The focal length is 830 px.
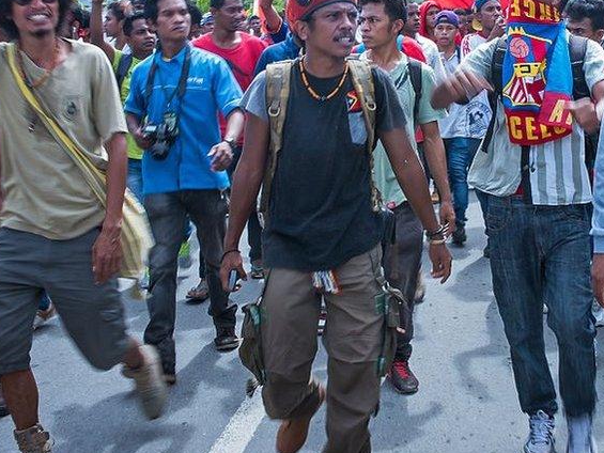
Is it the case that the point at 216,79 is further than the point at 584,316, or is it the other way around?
the point at 216,79

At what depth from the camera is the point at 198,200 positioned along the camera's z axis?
16.3ft

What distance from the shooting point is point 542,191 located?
3.41m

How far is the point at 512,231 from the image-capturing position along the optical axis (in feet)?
11.6

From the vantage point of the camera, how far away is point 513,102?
136 inches

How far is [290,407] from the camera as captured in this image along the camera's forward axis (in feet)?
10.9

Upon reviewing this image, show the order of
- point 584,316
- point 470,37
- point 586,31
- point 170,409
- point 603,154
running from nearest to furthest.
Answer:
point 603,154 → point 584,316 → point 170,409 → point 586,31 → point 470,37

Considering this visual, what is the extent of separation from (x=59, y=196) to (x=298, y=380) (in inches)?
50.3

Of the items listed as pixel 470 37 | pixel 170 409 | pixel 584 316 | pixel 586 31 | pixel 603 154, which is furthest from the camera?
pixel 470 37

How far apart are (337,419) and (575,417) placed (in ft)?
3.41

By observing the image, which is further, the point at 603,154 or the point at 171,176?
the point at 171,176

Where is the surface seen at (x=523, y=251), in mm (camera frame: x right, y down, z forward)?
(959, 110, 3522)

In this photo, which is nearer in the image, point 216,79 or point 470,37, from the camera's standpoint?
point 216,79

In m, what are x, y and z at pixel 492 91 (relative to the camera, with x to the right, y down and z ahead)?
(0.83, -0.59, 3.54)

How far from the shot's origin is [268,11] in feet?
23.5

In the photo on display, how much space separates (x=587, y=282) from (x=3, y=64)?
2.58 meters

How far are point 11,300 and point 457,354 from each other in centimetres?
263

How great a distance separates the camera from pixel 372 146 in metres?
3.24

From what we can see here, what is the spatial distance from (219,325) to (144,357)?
1456 millimetres

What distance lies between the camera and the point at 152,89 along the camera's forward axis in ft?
16.3

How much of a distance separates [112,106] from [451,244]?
4.81 metres

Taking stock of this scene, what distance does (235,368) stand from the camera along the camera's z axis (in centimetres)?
498

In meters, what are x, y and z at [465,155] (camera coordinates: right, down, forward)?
(1.56, -0.68, 7.79)
